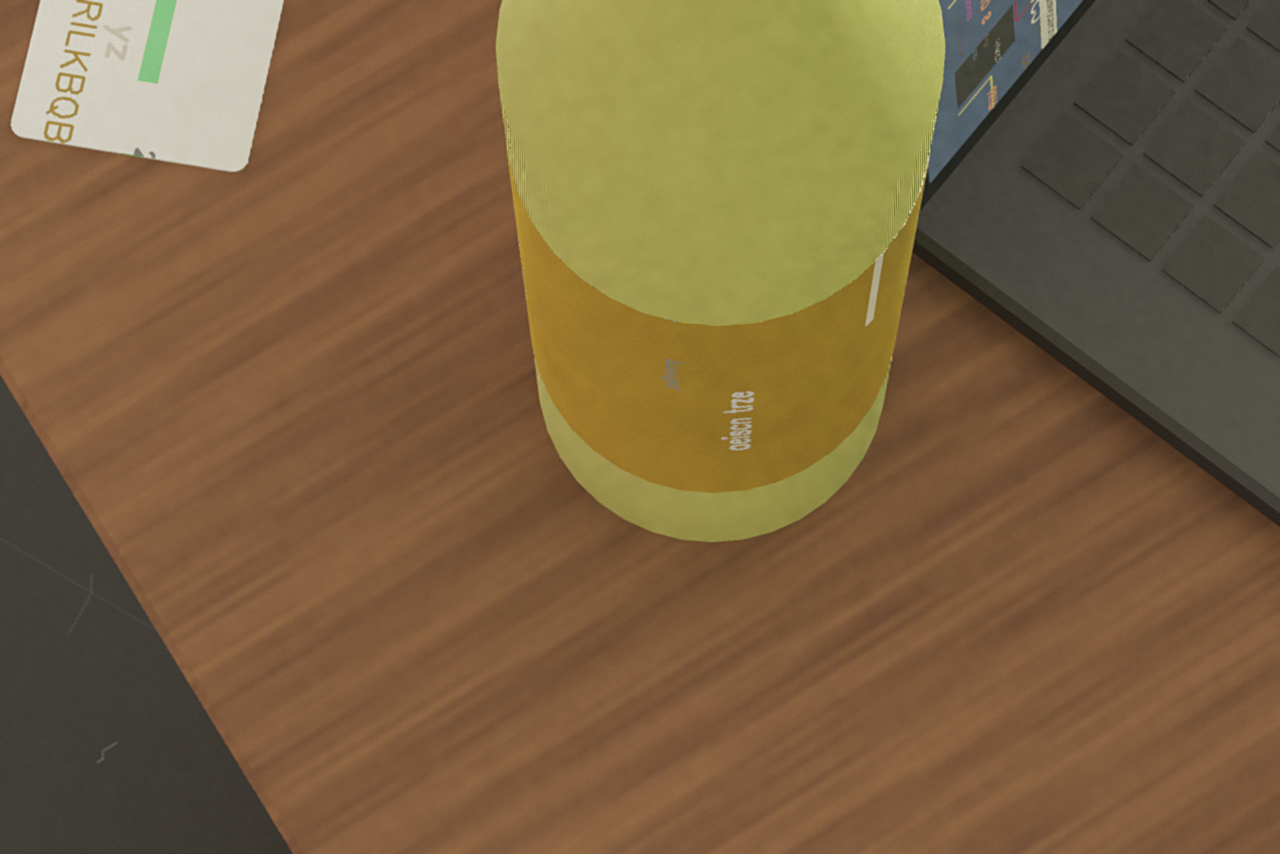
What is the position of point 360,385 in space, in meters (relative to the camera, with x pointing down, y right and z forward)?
(-0.009, -0.061, 0.790)

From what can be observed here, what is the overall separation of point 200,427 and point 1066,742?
0.20 metres

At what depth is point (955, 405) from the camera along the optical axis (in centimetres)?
78.7

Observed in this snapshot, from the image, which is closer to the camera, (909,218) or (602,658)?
(909,218)

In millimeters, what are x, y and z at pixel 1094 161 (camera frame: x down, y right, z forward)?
(-58, 99, 788)

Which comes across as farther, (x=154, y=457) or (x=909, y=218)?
(x=154, y=457)

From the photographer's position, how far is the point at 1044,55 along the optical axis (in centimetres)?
79.3

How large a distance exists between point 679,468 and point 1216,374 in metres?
0.13

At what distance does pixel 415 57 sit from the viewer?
81.1 centimetres

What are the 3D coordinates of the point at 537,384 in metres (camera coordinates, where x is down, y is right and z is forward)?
(-0.009, -0.022, 0.789)

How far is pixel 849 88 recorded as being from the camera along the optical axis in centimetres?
58.2

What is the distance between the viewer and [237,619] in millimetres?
775

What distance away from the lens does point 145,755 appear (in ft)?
5.37

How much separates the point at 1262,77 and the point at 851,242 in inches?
8.25

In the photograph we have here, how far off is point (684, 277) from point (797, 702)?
180mm

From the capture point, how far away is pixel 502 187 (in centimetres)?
80.2

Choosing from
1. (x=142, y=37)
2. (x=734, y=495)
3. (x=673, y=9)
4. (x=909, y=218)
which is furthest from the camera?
(x=142, y=37)

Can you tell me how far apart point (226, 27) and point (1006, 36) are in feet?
0.58

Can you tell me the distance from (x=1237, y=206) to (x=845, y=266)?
0.19 metres

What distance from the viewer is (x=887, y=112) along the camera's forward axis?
0.59m

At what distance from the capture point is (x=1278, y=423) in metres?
0.77

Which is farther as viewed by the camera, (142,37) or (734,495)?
(142,37)

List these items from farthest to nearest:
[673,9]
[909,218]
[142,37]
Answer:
[142,37] → [909,218] → [673,9]
